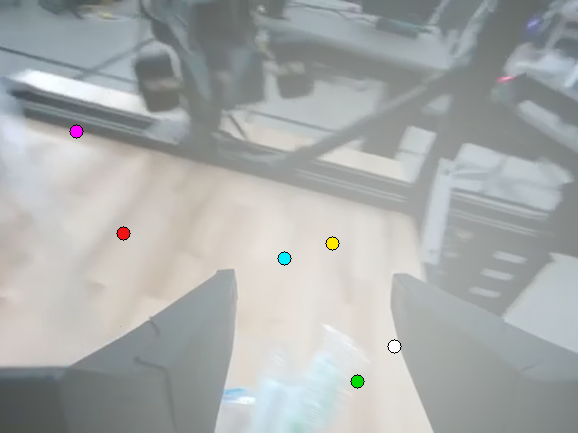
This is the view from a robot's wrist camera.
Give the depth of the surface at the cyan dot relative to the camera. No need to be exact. Roughly 19in.
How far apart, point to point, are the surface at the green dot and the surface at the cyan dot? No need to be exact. Roughly 7in.
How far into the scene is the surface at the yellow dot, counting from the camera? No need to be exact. Roughly 21in.
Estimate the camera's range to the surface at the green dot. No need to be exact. Roughly 15in.
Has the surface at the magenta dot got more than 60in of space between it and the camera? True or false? False.
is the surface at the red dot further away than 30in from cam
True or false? False.
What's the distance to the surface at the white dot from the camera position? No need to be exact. Roughly 16in.
